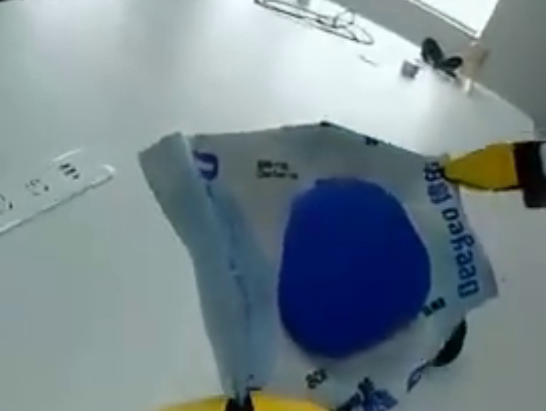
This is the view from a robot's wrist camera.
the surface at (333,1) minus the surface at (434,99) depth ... 114.5 cm
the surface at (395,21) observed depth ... 209.9 cm
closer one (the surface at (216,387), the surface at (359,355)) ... the surface at (359,355)
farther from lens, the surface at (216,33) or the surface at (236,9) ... the surface at (236,9)
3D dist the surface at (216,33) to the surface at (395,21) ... 159.8 cm
